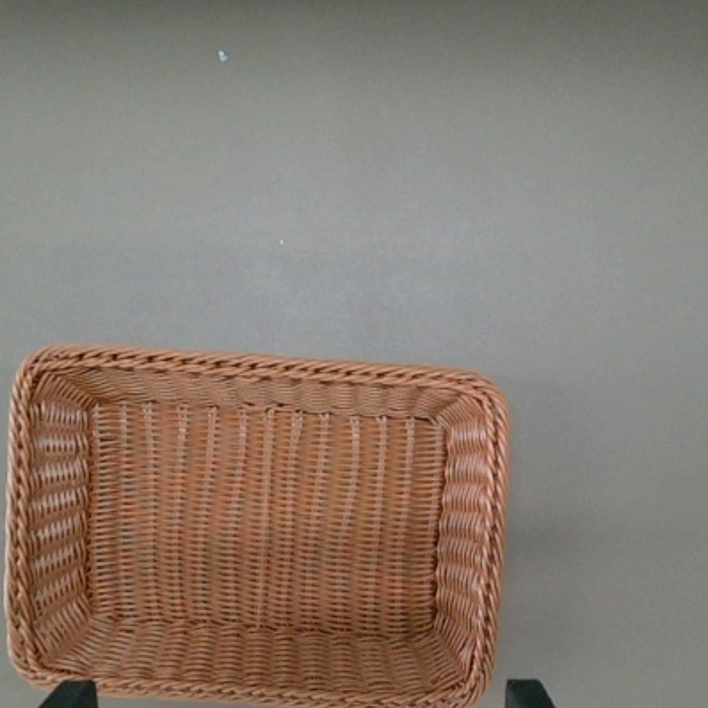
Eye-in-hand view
Q1. What is the length of the brown wicker basket at its widest or tallest, whichever is longer in mm? Reply in plain English.
A1. Estimated 341 millimeters.

Q2. Find the true width of the brown wicker basket. Answer in mm. Reply in plain English.
A2. Approximately 241 millimeters.

